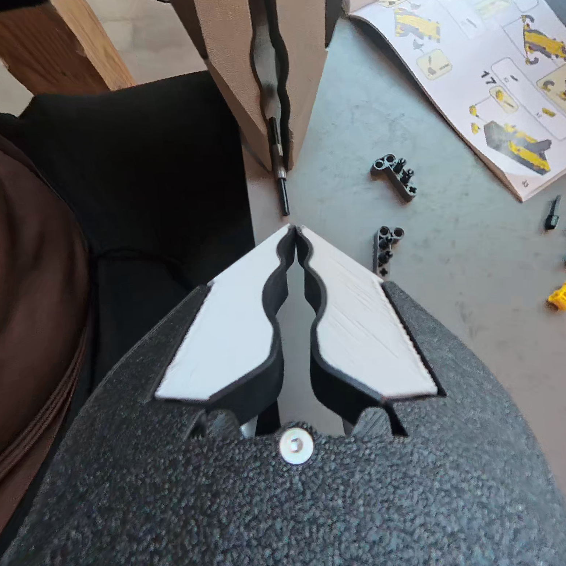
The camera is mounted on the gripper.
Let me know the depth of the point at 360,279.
Looks like 9.8 cm.
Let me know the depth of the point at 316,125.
Looks like 18.5 cm.
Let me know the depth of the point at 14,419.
Looks like 21.4 cm.
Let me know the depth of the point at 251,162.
Looks like 18.1 cm.
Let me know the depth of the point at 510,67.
Looks like 18.4 cm.
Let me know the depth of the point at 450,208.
Looks like 17.0 cm.
